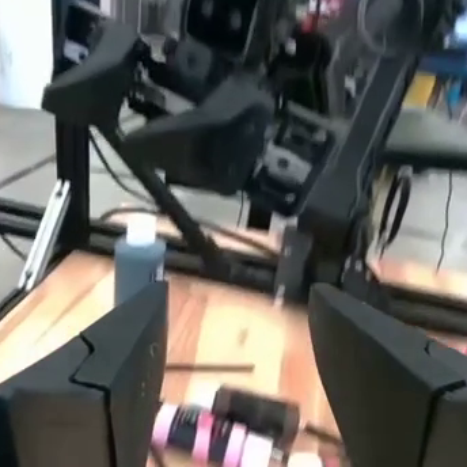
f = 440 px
The distance from the camera to the bottle located at (139, 249) is 41.0 centimeters.
The left-right offset of the bottle located at (139, 249) with respect to the end effector is 6.6 centimeters to the left.
